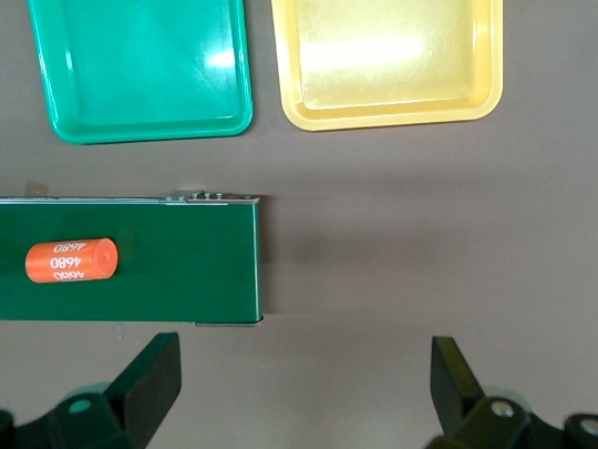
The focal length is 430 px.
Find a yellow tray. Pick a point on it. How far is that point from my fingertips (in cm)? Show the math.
Where the fingertips would meet: at (310, 346), depth ≈ 16.4 cm
Yellow tray: at (388, 8), depth ≈ 51.7 cm
Forward = object depth - fingertip depth = 51.7 - 16.4 = 35.3 cm
Right of the fingertips ≈ 7.1 cm
Down from the fingertips ≈ -28.0 cm
Straight-line distance = √(forward² + right² + down²) = √(35.3² + 7.1² + (-28.0)²) = 45.6 cm
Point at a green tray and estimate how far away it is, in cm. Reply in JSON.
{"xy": [188, 246], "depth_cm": 50.7}
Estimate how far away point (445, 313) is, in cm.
59.1
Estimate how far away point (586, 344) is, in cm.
59.9
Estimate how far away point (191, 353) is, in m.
0.607
